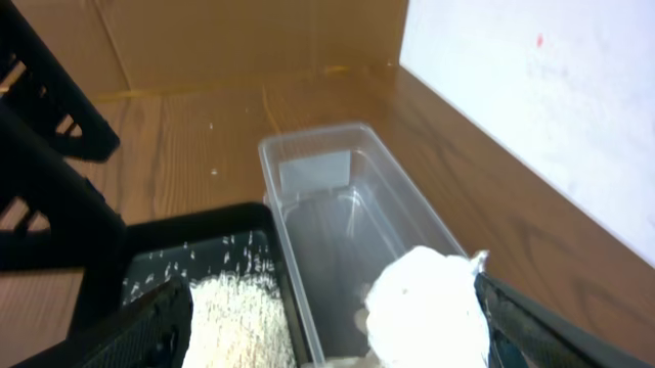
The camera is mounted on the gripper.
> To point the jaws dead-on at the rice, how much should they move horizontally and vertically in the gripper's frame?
Left: 8.0 centimeters / down: 18.4 centimeters
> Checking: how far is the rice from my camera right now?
30.8 centimeters
